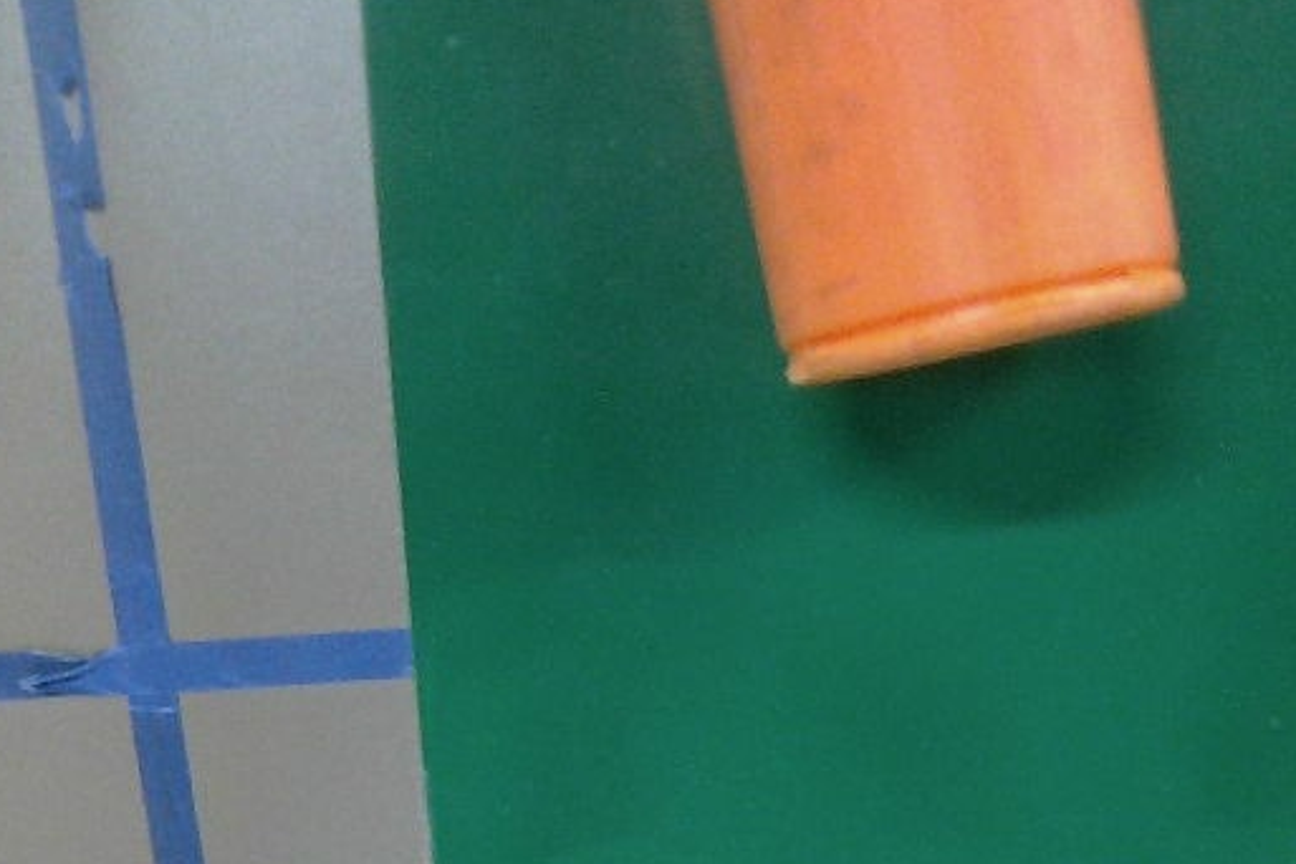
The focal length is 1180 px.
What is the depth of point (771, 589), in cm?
15.8
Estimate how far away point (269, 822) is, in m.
0.236
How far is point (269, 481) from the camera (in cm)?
22.7
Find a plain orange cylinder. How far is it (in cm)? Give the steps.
Location: (953, 145)
Opposite edges: (748, 186), (1154, 116)
Span in pixels = sqrt((1154 - 748)**2 + (186 - 116)**2) = 412 px
Physical span ~ 4.6 cm
Distance from the camera = focal length * physical span / span in pixels = 1180 * 4.6 / 412 = 13.2 cm
